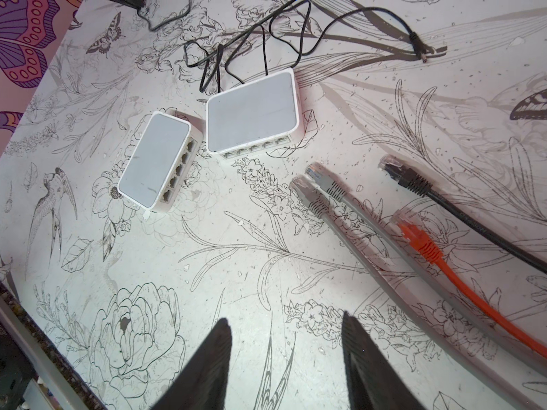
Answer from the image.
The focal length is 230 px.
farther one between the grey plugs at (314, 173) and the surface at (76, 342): The surface at (76, 342)
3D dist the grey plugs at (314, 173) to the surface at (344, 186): 2.9 centimeters
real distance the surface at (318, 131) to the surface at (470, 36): 15.4 centimeters
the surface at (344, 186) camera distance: 21.0 centimeters
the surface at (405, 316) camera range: 17.3 centimeters
